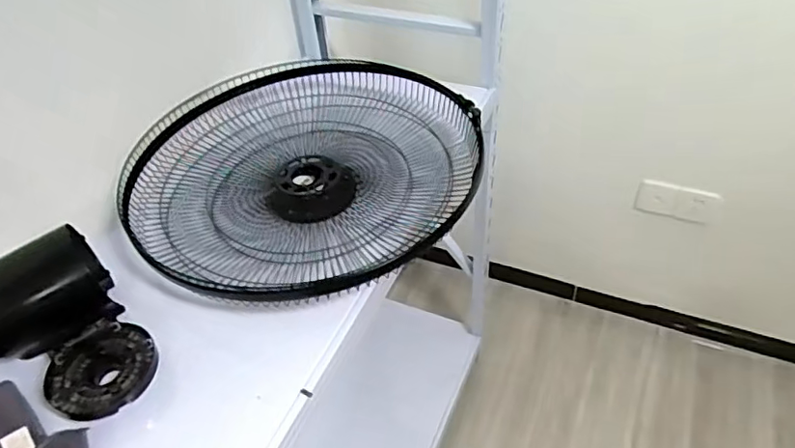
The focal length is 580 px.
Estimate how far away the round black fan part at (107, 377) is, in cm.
63.9
